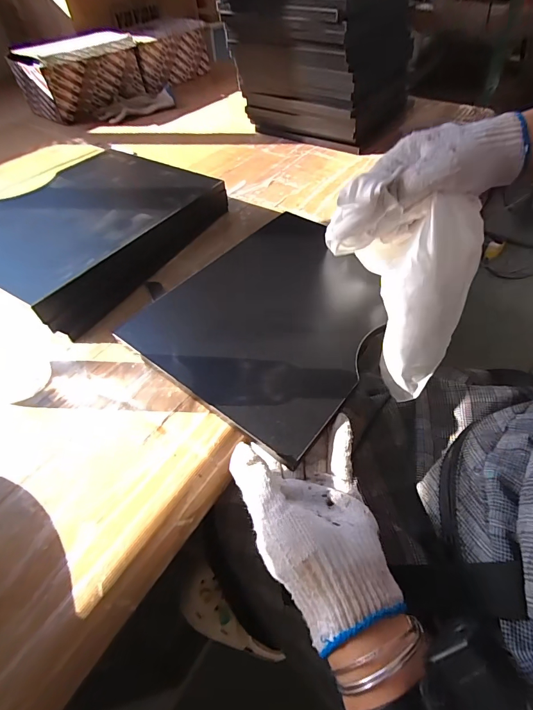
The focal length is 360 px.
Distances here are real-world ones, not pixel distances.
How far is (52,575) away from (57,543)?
2.0 cm

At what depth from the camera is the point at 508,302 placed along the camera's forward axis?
1.46 m

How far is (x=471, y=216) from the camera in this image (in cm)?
32.8

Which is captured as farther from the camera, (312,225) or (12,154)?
(12,154)

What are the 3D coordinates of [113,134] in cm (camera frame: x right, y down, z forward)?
(-32.5, -47.2, 77.8)

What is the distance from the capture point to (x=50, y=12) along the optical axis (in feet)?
2.90

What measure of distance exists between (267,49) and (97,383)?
64.3 centimetres

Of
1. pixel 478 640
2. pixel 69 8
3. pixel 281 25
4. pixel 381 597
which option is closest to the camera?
pixel 478 640

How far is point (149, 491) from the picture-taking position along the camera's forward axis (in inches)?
11.06

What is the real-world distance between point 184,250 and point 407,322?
0.32 meters

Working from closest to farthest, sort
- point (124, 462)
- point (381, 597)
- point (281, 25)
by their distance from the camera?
point (381, 597), point (124, 462), point (281, 25)

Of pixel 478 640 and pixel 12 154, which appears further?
pixel 12 154

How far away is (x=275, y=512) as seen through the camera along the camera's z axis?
233 millimetres

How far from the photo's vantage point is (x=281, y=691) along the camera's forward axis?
1.05 metres

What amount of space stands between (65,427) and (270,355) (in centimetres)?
19.2

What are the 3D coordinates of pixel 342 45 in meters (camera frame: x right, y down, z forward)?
(0.119, -0.487, 0.555)

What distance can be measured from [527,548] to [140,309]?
0.38m

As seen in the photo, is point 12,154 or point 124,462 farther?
point 12,154

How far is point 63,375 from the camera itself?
1.180 ft

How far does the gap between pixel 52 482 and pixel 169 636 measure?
0.52 m

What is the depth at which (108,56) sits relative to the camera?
818 mm

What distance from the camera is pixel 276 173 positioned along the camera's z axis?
0.63 metres

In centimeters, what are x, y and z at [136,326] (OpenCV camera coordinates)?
(-13.3, -3.0, 37.7)
